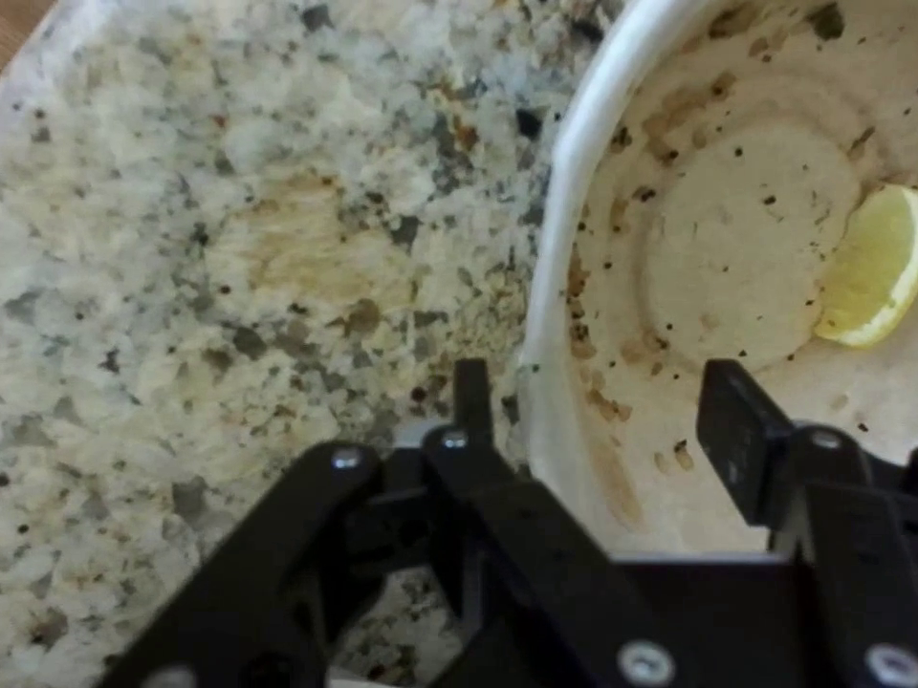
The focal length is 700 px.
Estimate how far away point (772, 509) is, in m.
0.13
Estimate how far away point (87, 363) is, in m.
0.18
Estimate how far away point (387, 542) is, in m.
0.12
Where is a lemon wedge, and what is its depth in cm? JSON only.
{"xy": [880, 268], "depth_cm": 22.6}
